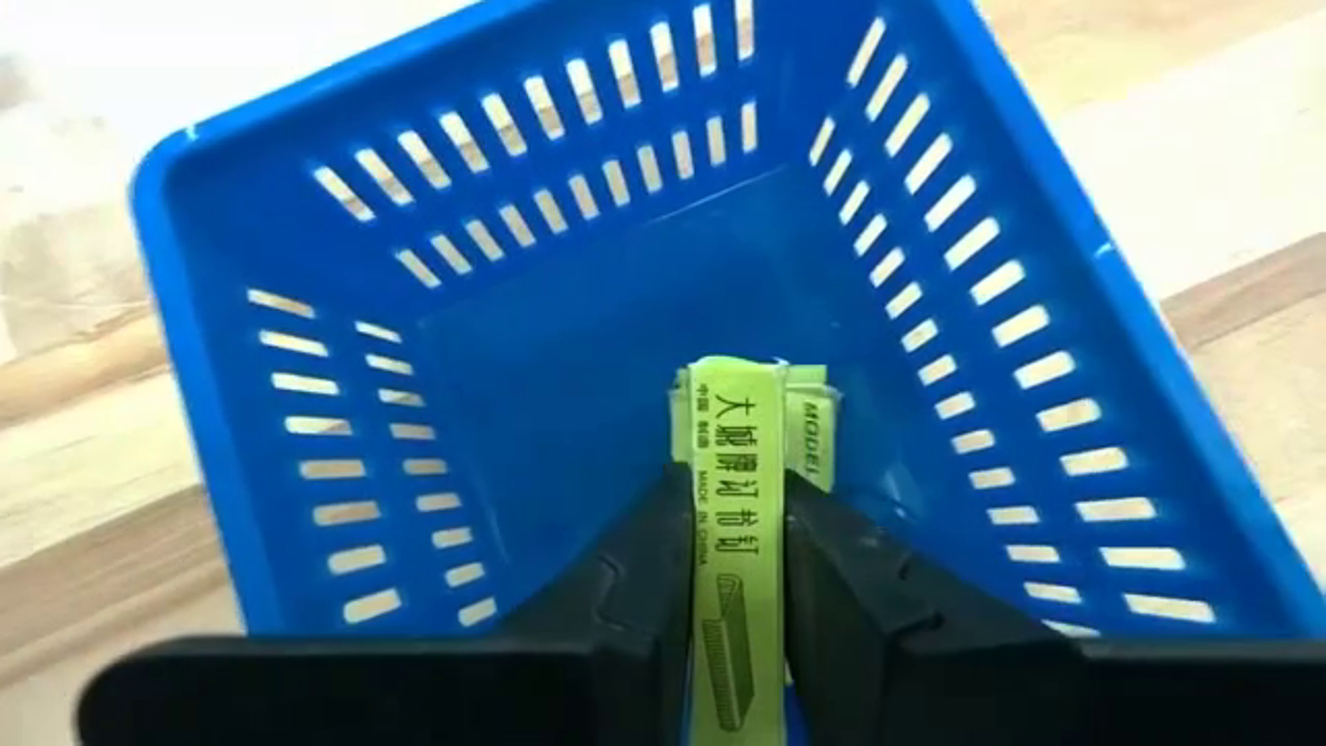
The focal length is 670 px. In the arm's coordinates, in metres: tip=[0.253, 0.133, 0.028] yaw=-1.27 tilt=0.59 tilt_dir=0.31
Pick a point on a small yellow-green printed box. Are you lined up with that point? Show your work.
Small yellow-green printed box: pixel (740, 517)
Where the gripper would land: (730, 497)
Gap right in the picture ~ 0.000 m
Gap up in the picture ~ -0.004 m
Picture right, in the arm's axes = (cos(yaw), sin(yaw)) = (cos(-1.27), sin(-1.27)) = (0.296, -0.955)
Picture up, in the arm's axes = (-sin(yaw), cos(yaw)) = (0.955, 0.296)
Move = gap right * picture right + gap up * picture up = 0.000 * (0.296, -0.955) + (-0.004) * (0.955, 0.296) = (-0.004, -0.001) m
Target = tip + move = (0.253, 0.133) + (-0.004, -0.001) = (0.249, 0.132) m
Distance to move = sqrt((-0.004)**2 + (-0.001)**2) = 0.004 m
Lined up (within 0.02 m)? 0.004 < 0.02, so yes
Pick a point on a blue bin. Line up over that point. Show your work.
Blue bin: pixel (519, 270)
Where the gripper would land: (730, 497)
Gap right in the picture ~ -0.044 m
Gap up in the picture ~ 0.051 m
Picture right, in the arm's axes = (cos(yaw), sin(yaw)) = (cos(-1.27), sin(-1.27)) = (0.296, -0.955)
Picture up, in the arm's axes = (-sin(yaw), cos(yaw)) = (0.955, 0.296)
Move = gap right * picture right + gap up * picture up = -0.044 * (0.296, -0.955) + 0.051 * (0.955, 0.296) = (0.036, 0.057) m
Target = tip + move = (0.253, 0.133) + (0.036, 0.057) = (0.289, 0.190) m
Distance to move = sqrt(0.036**2 + 0.057**2) = 0.067 m
Lined up to begin with (within 0.02 m)? 0.067 >= 0.02, so no
